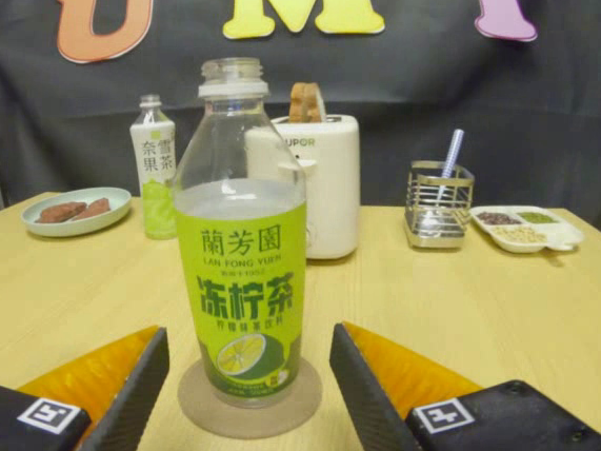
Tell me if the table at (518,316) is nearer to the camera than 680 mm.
Yes
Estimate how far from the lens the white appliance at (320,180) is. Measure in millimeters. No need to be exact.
About 362 mm from the camera.
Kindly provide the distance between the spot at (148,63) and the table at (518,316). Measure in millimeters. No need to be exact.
Somewhere around 789 mm.
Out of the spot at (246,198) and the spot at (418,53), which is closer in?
The spot at (246,198).
